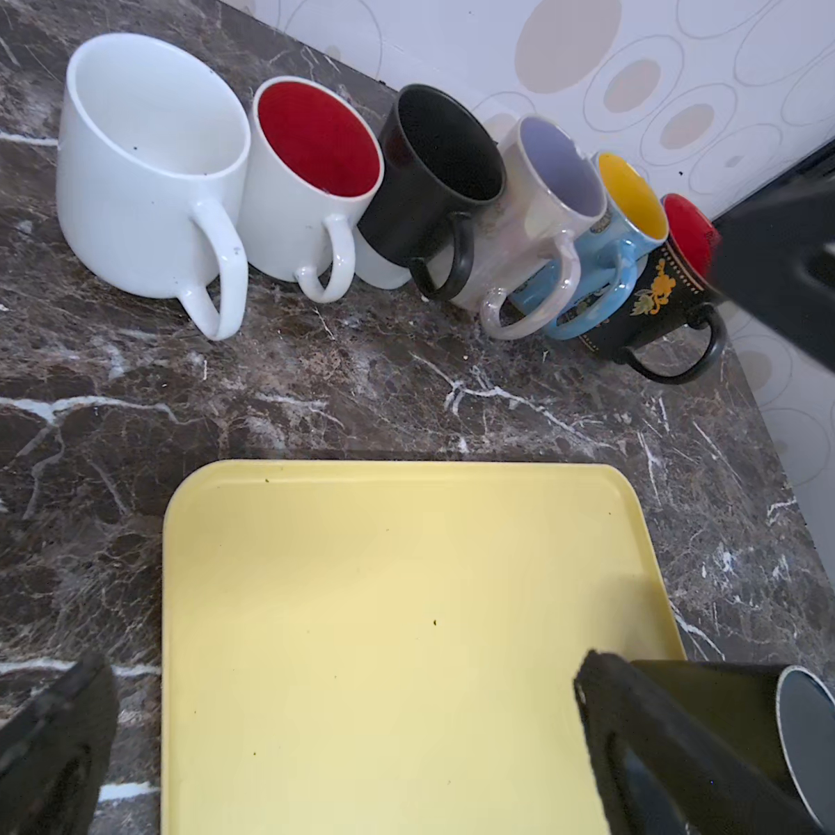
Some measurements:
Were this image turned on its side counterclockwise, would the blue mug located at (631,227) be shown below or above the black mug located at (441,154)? above
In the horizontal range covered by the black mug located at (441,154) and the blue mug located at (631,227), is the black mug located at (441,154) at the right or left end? left
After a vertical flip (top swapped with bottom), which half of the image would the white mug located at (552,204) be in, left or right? right
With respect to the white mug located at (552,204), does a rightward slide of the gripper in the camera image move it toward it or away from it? toward it
